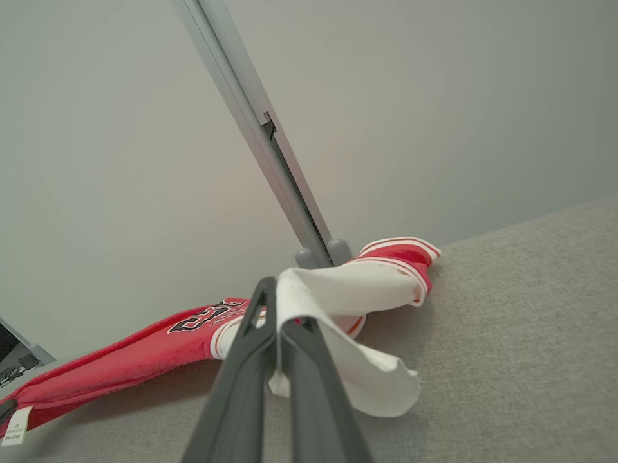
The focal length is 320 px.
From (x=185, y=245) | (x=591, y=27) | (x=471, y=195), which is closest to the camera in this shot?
(x=591, y=27)

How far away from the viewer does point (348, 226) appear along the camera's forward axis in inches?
22.82

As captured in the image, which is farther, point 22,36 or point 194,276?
point 194,276

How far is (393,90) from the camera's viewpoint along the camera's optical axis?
18.07 inches

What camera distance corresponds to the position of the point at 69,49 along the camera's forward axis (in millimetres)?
468

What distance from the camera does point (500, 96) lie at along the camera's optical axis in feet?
1.463

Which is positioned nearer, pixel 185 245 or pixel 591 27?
pixel 591 27

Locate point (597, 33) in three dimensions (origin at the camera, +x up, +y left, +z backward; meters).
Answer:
(0.237, -0.345, -0.396)

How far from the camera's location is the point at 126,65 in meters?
0.478

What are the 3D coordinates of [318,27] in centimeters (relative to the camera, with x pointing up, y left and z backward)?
(27.6, -1.3, -42.9)

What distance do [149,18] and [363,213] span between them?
17.87 inches

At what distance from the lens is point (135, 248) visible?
0.671 meters

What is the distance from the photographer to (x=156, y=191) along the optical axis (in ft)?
1.945

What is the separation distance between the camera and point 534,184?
500mm

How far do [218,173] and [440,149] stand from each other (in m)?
0.363

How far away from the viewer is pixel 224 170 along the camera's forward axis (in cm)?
55.5

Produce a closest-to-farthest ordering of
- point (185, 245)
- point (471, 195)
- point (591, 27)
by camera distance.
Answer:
point (591, 27)
point (471, 195)
point (185, 245)

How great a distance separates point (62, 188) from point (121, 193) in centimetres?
14.1

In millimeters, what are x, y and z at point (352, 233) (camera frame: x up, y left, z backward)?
(-3, -76, -585)

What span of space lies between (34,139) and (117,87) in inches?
9.23

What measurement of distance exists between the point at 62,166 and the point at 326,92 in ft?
1.768

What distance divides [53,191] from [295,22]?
1.949 feet

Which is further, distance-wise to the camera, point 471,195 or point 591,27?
point 471,195
